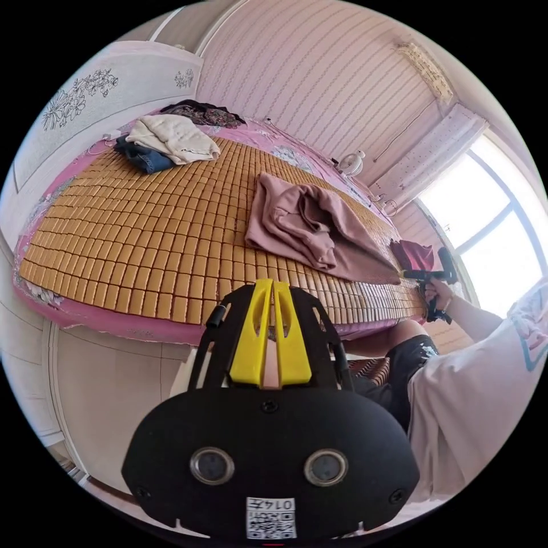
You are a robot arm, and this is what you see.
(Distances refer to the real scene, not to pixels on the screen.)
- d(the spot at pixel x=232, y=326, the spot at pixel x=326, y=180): 106.9 centimeters.
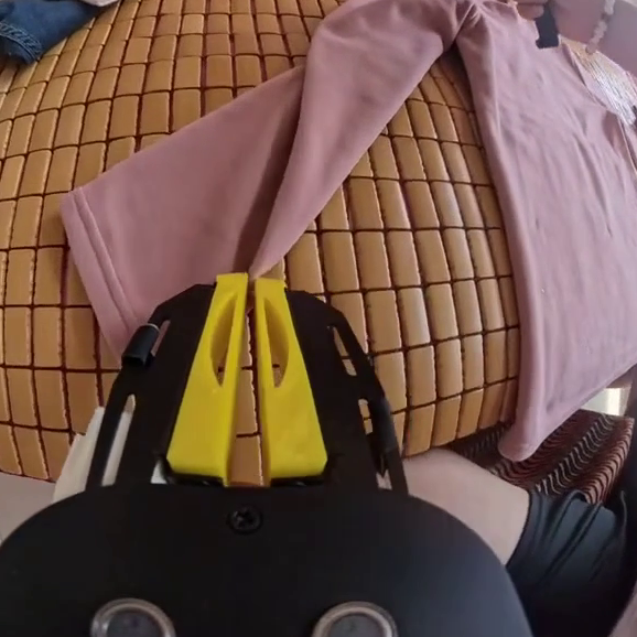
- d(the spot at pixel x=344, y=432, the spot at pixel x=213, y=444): 3.0 centimeters.
